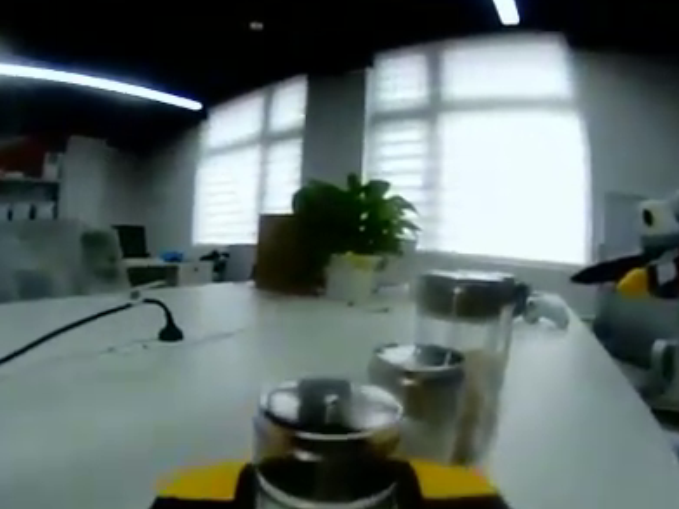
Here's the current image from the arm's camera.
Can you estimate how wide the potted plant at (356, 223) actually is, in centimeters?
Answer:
32.1 centimeters
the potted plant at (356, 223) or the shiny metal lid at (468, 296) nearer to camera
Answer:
the shiny metal lid
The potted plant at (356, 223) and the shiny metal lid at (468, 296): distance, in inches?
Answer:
33.4 inches
